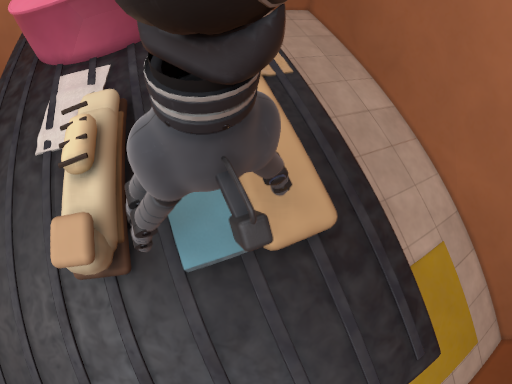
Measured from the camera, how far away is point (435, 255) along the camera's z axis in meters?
1.209

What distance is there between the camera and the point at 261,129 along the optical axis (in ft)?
0.518

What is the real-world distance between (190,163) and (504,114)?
1.627 metres

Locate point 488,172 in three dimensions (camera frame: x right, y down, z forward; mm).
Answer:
(1396, -117, 1084)

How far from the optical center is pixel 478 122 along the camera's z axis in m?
1.062

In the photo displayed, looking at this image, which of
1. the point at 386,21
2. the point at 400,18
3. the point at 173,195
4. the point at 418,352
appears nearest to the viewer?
the point at 173,195

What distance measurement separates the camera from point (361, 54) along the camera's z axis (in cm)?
178.0

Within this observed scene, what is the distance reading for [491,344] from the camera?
1002mm

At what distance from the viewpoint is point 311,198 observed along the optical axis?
0.373m

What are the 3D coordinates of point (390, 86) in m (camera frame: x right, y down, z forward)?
(1.020, -0.800, 1.641)

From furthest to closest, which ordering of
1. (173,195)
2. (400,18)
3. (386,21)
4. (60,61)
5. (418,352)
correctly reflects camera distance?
(386,21), (400,18), (60,61), (418,352), (173,195)

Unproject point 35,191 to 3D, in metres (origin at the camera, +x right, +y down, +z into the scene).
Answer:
(-0.412, -0.001, 0.353)

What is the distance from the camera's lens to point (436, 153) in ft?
4.748

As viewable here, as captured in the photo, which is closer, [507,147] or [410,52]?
[507,147]

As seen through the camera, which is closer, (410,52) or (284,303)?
(284,303)

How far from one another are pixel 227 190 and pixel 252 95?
0.188 feet

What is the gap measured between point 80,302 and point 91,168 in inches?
8.05

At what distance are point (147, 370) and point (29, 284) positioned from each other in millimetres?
247

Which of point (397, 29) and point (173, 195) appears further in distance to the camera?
point (397, 29)

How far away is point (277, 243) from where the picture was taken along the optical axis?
0.346 meters

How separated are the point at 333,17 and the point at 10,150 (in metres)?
2.454

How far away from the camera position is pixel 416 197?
136.2 centimetres

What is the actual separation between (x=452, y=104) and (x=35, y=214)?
1928 mm
